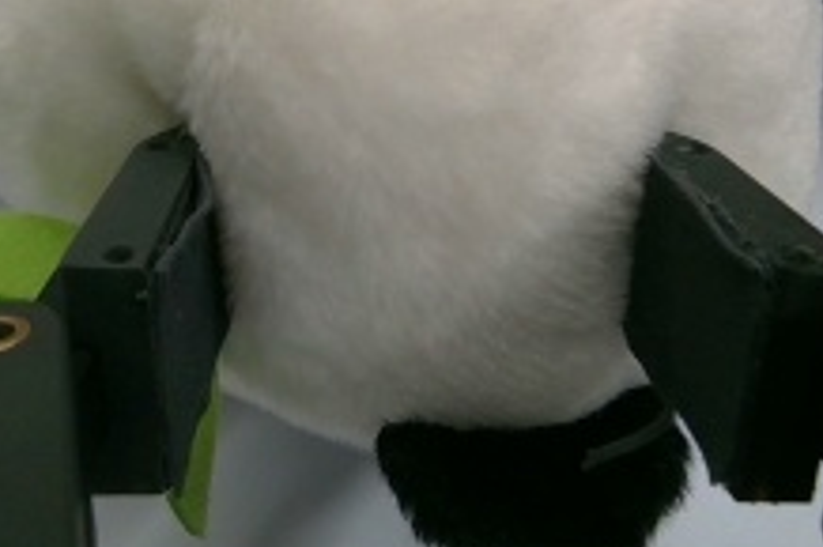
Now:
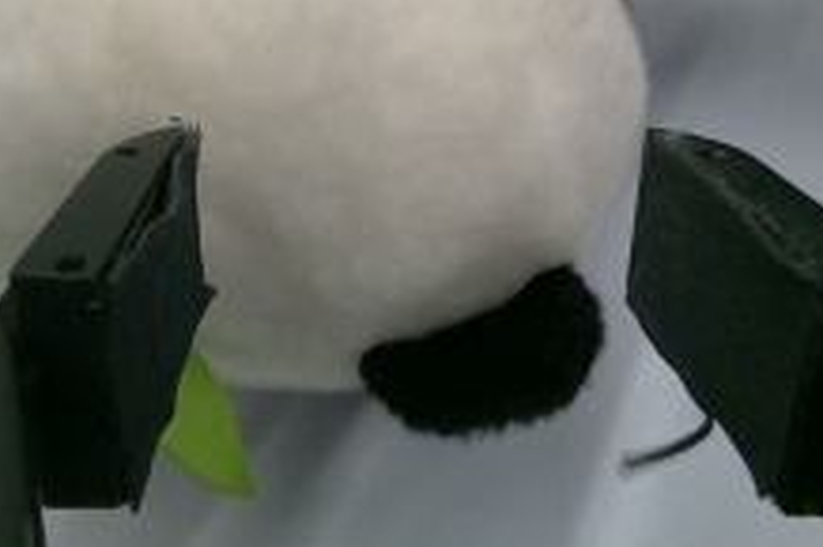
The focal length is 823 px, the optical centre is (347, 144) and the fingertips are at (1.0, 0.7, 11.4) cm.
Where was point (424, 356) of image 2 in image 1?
[463, 452]
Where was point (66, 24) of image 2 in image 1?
out of view
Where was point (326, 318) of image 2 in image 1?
[364, 372]
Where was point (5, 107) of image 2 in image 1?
out of view
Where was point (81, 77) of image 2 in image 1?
out of view
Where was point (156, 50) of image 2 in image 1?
out of view
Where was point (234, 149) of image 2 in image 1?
[346, 149]
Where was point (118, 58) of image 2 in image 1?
out of view
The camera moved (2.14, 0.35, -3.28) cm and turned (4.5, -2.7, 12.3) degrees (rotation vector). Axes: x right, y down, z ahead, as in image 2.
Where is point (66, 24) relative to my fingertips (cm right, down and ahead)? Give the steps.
In image 1: out of view, so can't triangulate
Depth ~ 12.8 cm
Right of the camera = (x - centre x) * depth / focal length = (66 - 347) * 12.8 / 823 = -4.4 cm
Down from the camera = (y - centre y) * depth / focal length = (24 - 144) * 12.8 / 823 = -1.9 cm
Offset = (right, down, depth) - fingertips = (-4.4, -1.9, 12.8) - (1.0, 0.7, 11.4) = (-5.4, -2.6, 1.4) cm
Between the fingers? no
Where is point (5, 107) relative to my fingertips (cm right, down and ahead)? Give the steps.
In image 1: out of view, so can't triangulate
Depth ~ 13.3 cm
Right of the camera = (x - centre x) * depth / focal length = (5 - 347) * 13.3 / 823 = -5.5 cm
Down from the camera = (y - centre y) * depth / focal length = (107 - 144) * 13.3 / 823 = -0.6 cm
Offset = (right, down, depth) - fingertips = (-5.5, -0.6, 13.3) - (1.0, 0.7, 11.4) = (-6.5, -1.3, 1.9) cm
Between the fingers? no
